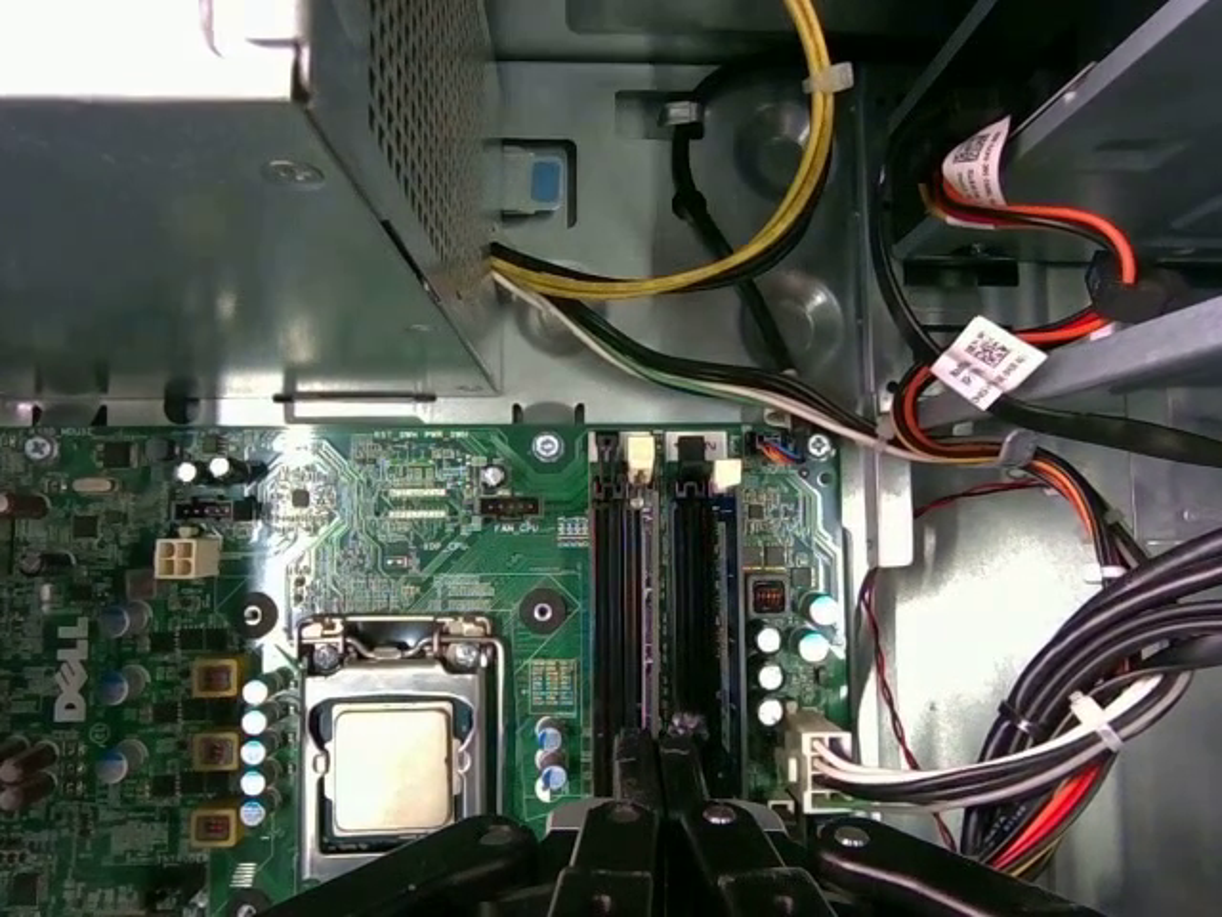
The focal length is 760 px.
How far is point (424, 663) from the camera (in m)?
0.192
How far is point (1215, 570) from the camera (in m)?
0.140
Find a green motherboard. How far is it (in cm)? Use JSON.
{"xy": [188, 572], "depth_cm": 19.4}
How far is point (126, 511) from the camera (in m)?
0.197
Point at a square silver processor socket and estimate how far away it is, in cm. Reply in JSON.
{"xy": [388, 784], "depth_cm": 18.9}
